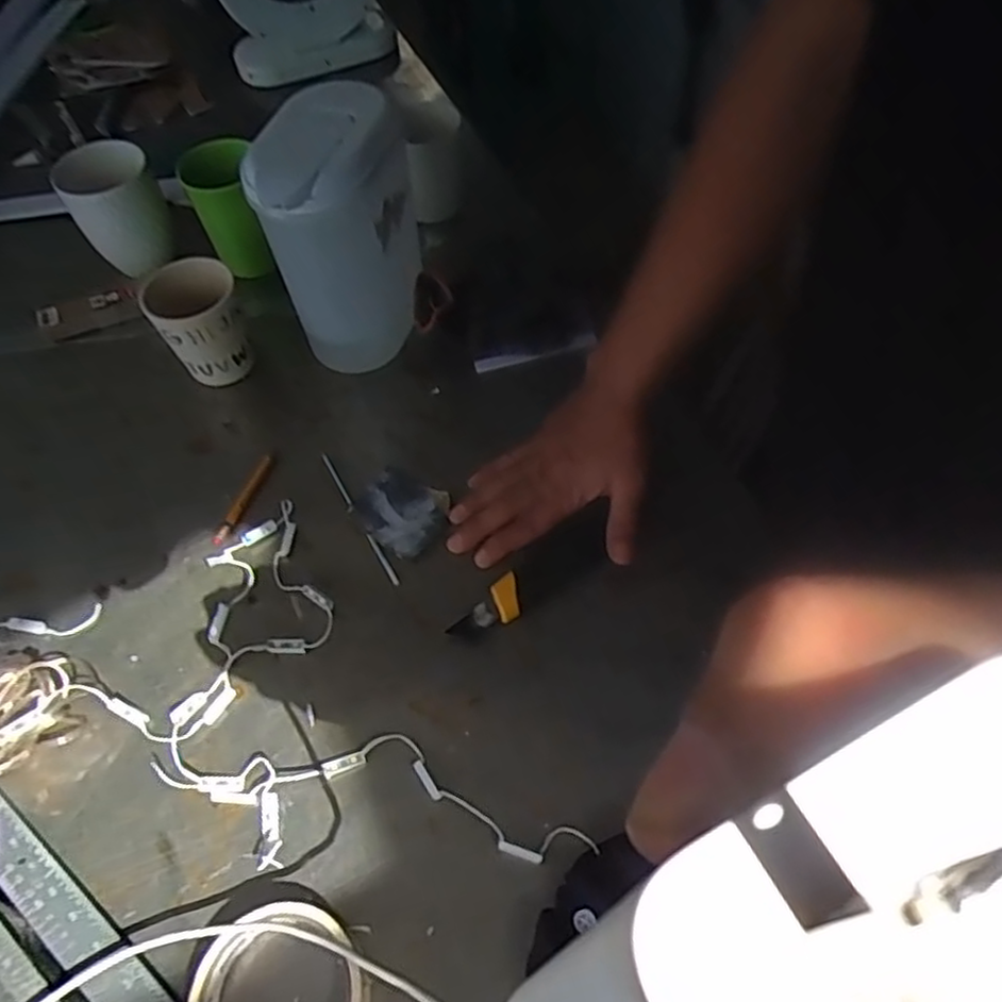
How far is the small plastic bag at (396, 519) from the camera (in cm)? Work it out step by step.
Endpoints: (374, 480), (435, 541)
True size ≈ 6.6 cm
Size in the image = √((435 - 374)² + (541 - 480)²) = 86 px
Focal length ≈ 760 px
Depth = focal length × true size / size in the image = 760 × 6.6 / 86 = 58.3 cm
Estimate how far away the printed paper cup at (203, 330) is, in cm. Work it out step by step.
Endpoints: (163, 265), (248, 375)
True size ≈ 11.6 cm
Size in the image = √((248 - 163)² + (375 - 265)²) = 139 px
Depth = focal length × true size / size in the image = 760 × 11.6 / 139 = 63.4 cm
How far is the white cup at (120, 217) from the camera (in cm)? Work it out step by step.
Endpoints: (84, 144), (148, 273)
True size ≈ 13.8 cm
Size in the image = √((148 - 84)² + (273 - 144)²) = 144 px
Depth = focal length × true size / size in the image = 760 × 13.8 / 144 = 72.8 cm
